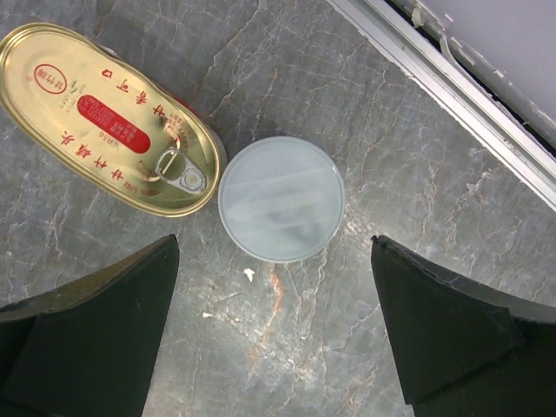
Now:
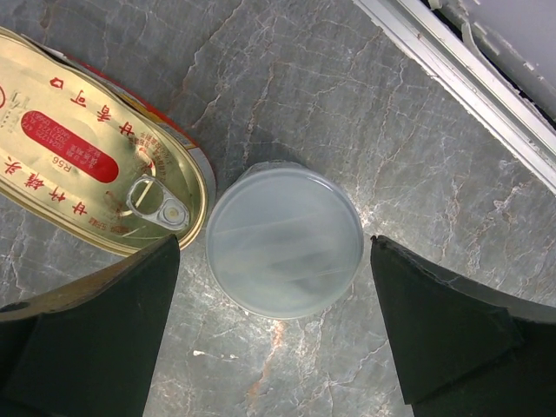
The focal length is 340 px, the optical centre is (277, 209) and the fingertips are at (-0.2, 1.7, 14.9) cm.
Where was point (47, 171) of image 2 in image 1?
[94, 143]
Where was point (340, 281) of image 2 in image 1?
[327, 229]
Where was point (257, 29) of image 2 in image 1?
[265, 38]
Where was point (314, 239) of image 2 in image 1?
[305, 194]
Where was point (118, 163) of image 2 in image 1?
[150, 138]
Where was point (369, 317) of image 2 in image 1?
[359, 286]
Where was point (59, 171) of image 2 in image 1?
[103, 143]
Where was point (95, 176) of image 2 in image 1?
[132, 148]
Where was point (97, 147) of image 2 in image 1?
[134, 124]
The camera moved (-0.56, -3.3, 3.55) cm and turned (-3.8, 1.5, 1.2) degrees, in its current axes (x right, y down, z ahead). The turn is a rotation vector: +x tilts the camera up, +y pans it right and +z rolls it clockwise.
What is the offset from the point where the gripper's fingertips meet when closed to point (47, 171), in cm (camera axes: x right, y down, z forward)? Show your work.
Match in image 1: (94, 143)
Lens distortion: small
With the camera's turn undone = (94, 143) rotated by (3.8, -1.5, -1.2) degrees = (78, 122)
Shift in y = 122 − 171 = -49 px
Pixels from centre = 122 − 209 = -87 px
Depth = (focal length × move down − pixels from centre × move ahead) / shift = (340 × (-3.3) − (-87) × 3.55) / (-49) = (-1122 − (-308.85)) / (-49) = -813.15 / (-49) = 16.6 cm
Right of the camera ≈ -11.4 cm
Down from the camera ≈ -1.9 cm
Offset = (right, down, depth) − fingertips = (-11.4, -1.9, 16.6) − (-0.2, 1.7, 14.9) = (-11.2, -3.6, 1.7) cm
Between the fingers? no
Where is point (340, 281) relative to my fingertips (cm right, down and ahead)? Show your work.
Match in image 1: (327, 229)
Lens distortion: small
With the camera's turn undone = (327, 229) rotated by (3.8, -1.5, -1.2) degrees = (318, 205)
Shift in y = 205 − 281 = -76 px
Pixels from centre = 205 − 209 = -4 px
Depth = (focal length × move down − pixels from centre × move ahead) / shift = (340 × (-3.3) − (-4) × 3.55) / (-76) = (-1122 − (-14.2)) / (-76) = -1107.8 / (-76) = 14.6 cm
Right of the camera = (x − centre x) × depth / focal length = (340 − 277) × 14.6 / 340 = 2.7 cm
Down from the camera = (y − centre y) × depth / focal length = (281 − 209) × 14.6 / 340 = 3.1 cm
Offset = (right, down, depth) − fingertips = (2.7, 3.1, 14.6) − (-0.2, 1.7, 14.9) = (2.9, 1.4, -0.3) cm
Between the fingers? maybe
